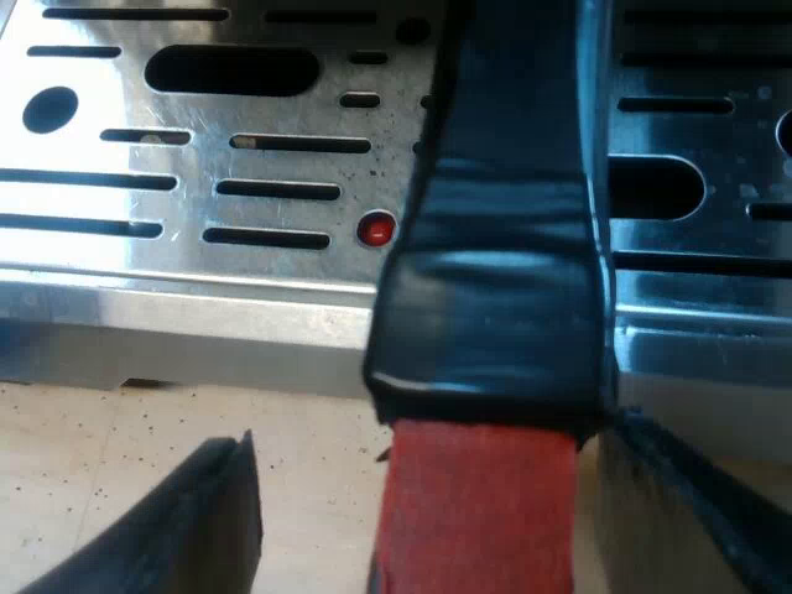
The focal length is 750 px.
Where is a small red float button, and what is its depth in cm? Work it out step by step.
Pixel: (375, 229)
Opposite edges: (376, 209), (376, 248)
Size in pixels = 248 - 209 = 39 px
Physical size ≈ 1.1 cm
Depth = focal length × physical size / size in pixels = 750 × 1.1 / 39 = 21.2 cm
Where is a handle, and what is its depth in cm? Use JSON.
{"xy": [501, 248], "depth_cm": 8.6}
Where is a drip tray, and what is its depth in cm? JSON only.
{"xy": [186, 149], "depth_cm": 23.1}
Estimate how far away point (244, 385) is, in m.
0.234
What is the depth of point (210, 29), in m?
0.251
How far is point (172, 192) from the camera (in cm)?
22.5
